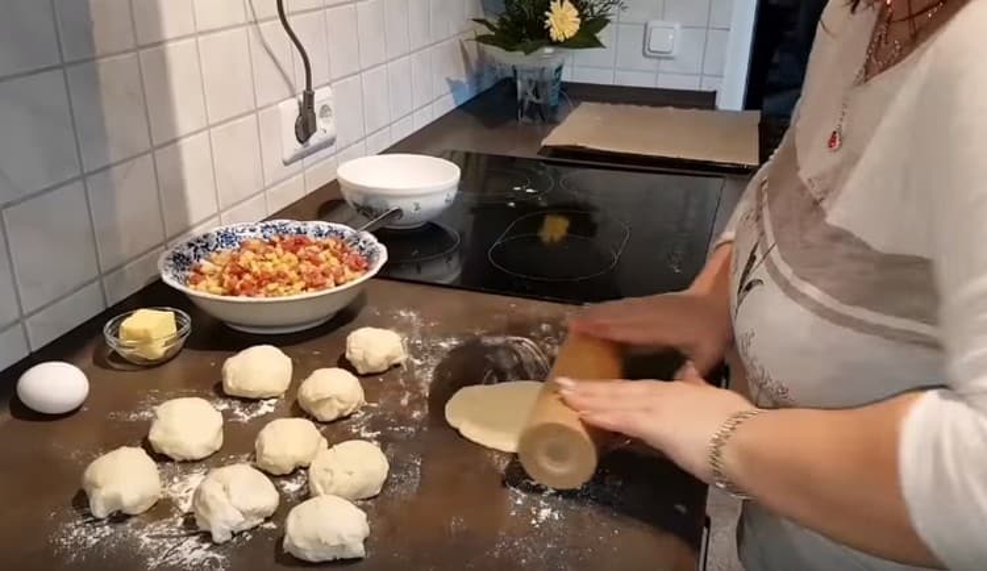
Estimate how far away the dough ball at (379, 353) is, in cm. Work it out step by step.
Edges: (344, 352), (406, 352)
True size ≈ 6.3 cm
Apparent size = 406 − 344 = 62 px
Focal length ≈ 920 px
Distance = focal length × true size ÷ apparent size = 920 × 6.3 ÷ 62 = 93.5 cm
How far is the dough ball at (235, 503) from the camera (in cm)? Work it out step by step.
Edges: (195, 522), (272, 482)
True size ≈ 6.7 cm
Apparent size = √((272 − 195)² + (522 − 482)²) = 87 px
Distance = focal length × true size ÷ apparent size = 920 × 6.7 ÷ 87 = 70.9 cm
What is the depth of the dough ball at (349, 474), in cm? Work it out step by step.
Edges: (308, 469), (389, 469)
True size ≈ 6.6 cm
Apparent size = 389 − 308 = 81 px
Distance = focal length × true size ÷ apparent size = 920 × 6.6 ÷ 81 = 75.0 cm
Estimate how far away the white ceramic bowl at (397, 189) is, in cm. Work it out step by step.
Edges: (337, 180), (460, 180)
True size ≈ 17.3 cm
Apparent size = 460 − 337 = 123 px
Distance = focal length × true size ÷ apparent size = 920 × 17.3 ÷ 123 = 129.4 cm
